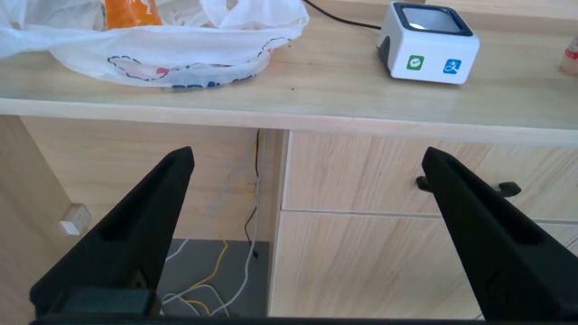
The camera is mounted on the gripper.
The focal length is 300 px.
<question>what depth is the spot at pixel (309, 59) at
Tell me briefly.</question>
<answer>Depth: 391 millimeters.</answer>
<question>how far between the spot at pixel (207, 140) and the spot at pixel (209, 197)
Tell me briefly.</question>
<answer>Close to 246 millimeters.</answer>
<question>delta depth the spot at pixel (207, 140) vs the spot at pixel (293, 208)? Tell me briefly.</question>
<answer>Roughly 475 millimeters.</answer>
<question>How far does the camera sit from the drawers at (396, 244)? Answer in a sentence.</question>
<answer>I'd estimate 442 millimeters.</answer>
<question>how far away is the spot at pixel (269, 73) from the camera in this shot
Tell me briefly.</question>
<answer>Roughly 349 millimeters.</answer>
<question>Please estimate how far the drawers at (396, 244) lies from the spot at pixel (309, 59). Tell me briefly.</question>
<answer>About 299 millimeters, straight-line.</answer>
